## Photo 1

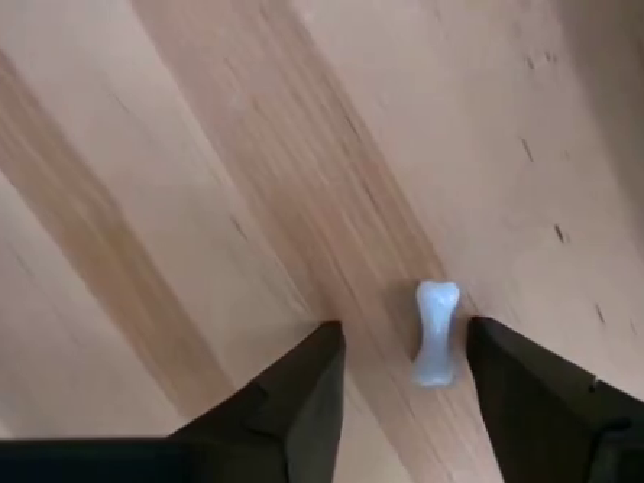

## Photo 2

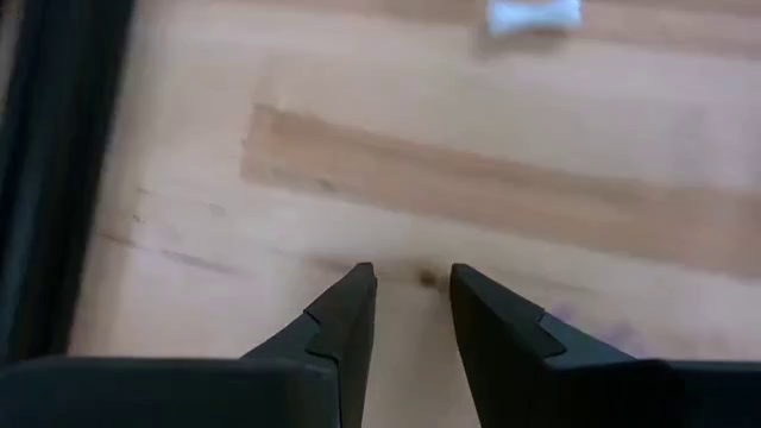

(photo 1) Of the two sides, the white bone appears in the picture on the right.
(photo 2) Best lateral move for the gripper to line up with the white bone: right.
